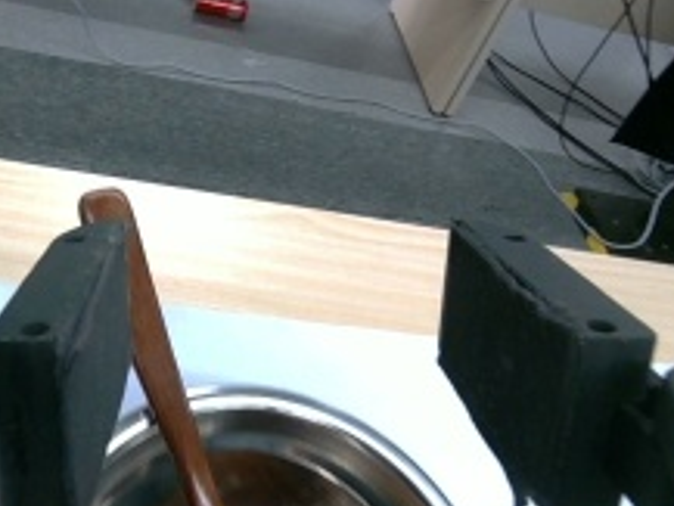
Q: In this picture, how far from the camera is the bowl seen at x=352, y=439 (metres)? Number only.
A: 0.22
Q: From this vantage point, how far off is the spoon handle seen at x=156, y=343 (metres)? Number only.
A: 0.20
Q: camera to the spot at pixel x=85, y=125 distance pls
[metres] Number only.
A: 1.32
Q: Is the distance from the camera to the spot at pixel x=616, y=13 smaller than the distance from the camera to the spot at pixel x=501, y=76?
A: Yep.
